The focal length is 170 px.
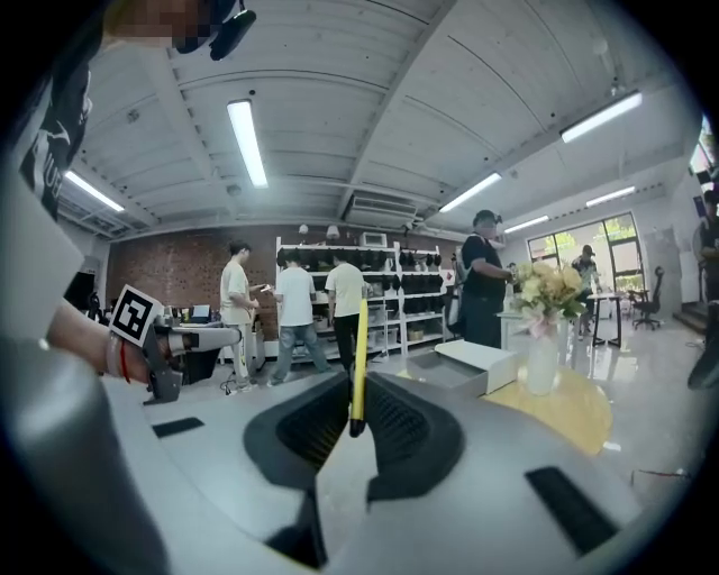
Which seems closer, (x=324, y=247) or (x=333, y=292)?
(x=333, y=292)

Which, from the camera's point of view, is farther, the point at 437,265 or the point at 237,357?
the point at 437,265

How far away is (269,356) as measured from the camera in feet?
9.064

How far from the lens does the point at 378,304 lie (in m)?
2.916

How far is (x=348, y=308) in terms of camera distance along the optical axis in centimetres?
204.7

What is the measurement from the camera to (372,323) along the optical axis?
110.89 inches

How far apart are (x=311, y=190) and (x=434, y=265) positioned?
9.255 feet

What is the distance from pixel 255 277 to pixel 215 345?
3.209m

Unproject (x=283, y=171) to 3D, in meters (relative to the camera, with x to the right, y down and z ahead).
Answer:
(-1.210, -1.805, 2.150)

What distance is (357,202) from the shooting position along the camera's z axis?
283.4cm

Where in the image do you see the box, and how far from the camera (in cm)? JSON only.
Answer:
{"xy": [480, 364], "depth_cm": 39.3}

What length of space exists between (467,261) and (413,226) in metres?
2.453

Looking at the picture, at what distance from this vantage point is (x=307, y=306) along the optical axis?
1976mm

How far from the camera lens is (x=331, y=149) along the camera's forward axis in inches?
74.35

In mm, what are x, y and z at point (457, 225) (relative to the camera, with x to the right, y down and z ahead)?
(2748, -1836, 4334)

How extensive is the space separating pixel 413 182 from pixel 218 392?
434.0cm

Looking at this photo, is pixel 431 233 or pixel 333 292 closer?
pixel 333 292

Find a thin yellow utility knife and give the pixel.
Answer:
(357, 357)

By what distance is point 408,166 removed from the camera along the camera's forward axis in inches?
89.79
